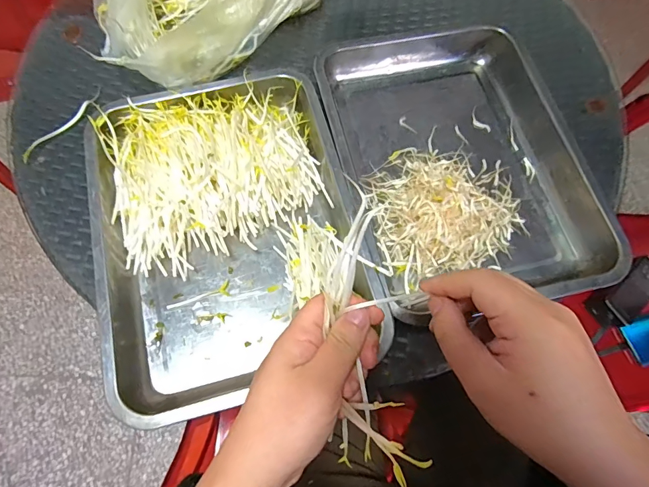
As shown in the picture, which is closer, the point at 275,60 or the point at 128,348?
the point at 128,348

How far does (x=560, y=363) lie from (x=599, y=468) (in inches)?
2.29

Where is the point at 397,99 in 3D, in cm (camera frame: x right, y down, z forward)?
(9.2, -18.4, 51.8)

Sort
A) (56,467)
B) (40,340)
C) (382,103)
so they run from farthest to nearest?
(40,340) > (56,467) > (382,103)

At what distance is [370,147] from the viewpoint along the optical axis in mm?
487

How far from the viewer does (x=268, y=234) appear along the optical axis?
43.8 cm

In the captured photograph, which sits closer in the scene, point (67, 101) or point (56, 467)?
point (67, 101)

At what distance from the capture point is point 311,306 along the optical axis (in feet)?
0.882

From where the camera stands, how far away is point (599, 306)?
25.63 inches

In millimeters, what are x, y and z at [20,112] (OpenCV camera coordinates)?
(-381, -164, 481)

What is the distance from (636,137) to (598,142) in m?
1.078

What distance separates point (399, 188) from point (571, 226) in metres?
0.190

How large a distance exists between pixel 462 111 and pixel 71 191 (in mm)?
481

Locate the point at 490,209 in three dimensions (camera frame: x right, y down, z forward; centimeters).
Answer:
(18.5, -3.7, 45.9)

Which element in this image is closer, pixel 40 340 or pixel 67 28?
pixel 67 28

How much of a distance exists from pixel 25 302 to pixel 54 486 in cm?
46.0

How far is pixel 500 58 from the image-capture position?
514 mm

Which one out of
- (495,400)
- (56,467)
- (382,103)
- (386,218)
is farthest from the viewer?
(56,467)

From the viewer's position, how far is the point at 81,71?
1.659 ft

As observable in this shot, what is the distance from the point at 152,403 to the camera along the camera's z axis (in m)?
0.358

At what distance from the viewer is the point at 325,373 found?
24.4 cm

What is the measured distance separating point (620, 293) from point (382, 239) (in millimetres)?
454

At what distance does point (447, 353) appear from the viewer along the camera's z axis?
251 millimetres
